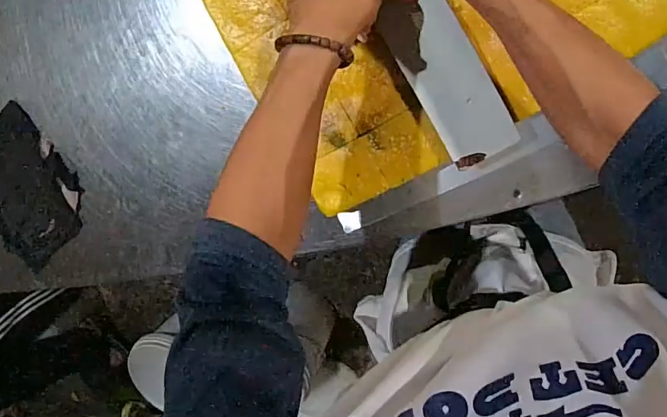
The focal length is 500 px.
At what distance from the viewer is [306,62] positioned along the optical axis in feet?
1.127

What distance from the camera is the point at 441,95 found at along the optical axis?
448mm

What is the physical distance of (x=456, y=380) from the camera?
0.974ft

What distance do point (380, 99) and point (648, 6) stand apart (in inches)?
11.66

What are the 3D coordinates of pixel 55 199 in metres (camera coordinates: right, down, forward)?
(-0.426, 0.001, 0.676)

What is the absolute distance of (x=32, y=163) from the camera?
26.17 inches

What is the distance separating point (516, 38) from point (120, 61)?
1.595 feet

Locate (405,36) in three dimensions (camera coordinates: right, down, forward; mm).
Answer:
(68, -158, 435)

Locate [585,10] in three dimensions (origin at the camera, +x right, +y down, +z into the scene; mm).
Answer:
(246, -180, 403)

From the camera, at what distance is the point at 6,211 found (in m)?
0.710

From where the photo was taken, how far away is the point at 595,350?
10.59 inches

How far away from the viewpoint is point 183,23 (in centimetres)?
54.5

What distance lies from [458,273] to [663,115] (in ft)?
0.959

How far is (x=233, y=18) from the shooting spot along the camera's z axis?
48.7 centimetres

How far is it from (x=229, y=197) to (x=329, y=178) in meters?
0.194

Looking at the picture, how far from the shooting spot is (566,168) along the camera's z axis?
0.503 metres
